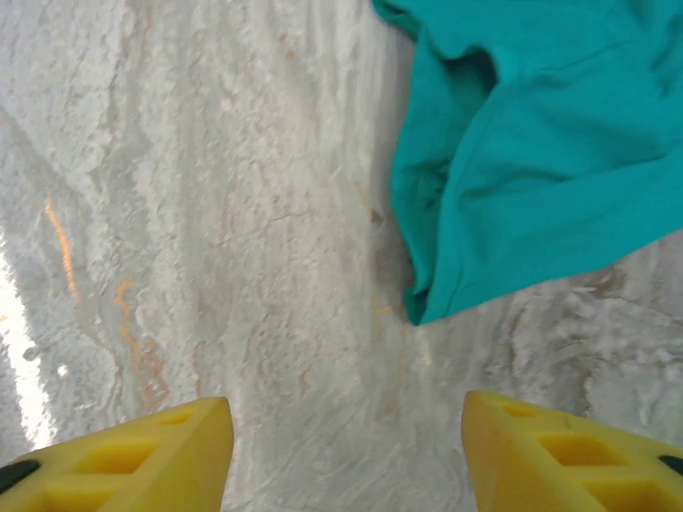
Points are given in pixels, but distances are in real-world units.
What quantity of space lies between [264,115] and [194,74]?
3.2 cm

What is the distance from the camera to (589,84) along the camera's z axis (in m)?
0.19

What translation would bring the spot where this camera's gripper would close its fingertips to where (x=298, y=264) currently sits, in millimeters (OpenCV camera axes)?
(-22, -32, 99)

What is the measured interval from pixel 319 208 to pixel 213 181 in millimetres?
48

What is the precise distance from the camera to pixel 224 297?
0.596 feet

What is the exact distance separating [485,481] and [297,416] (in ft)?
0.42

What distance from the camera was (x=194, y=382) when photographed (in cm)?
17.9

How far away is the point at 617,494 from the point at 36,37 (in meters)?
0.21

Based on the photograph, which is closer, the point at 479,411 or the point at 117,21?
the point at 479,411

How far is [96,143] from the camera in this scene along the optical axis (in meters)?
0.16

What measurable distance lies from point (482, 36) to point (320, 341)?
16.3cm

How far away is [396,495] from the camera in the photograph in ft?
0.71

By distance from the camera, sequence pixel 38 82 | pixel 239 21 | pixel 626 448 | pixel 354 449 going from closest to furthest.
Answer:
pixel 626 448 → pixel 38 82 → pixel 239 21 → pixel 354 449

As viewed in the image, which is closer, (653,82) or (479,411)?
(479,411)

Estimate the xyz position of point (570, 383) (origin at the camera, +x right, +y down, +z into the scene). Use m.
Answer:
(0.141, 0.079, 0.256)

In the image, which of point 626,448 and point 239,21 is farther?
point 239,21

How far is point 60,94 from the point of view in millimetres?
157

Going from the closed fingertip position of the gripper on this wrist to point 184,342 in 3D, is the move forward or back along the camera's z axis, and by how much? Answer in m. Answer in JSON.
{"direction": "forward", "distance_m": 0.083}

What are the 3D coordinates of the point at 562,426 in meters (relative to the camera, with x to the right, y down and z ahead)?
(0.039, 0.030, 0.073)

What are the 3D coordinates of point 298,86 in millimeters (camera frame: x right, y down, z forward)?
(-20, -77, 189)

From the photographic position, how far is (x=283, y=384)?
192 millimetres

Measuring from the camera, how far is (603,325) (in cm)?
26.4

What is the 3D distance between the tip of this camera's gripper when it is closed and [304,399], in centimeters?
11.0

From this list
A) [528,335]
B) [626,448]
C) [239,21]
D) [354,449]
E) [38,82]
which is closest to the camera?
[626,448]

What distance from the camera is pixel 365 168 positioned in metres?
0.20

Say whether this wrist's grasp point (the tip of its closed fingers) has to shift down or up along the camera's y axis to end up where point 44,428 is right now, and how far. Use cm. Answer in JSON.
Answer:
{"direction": "down", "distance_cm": 3.1}

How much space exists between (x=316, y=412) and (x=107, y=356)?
0.10 m
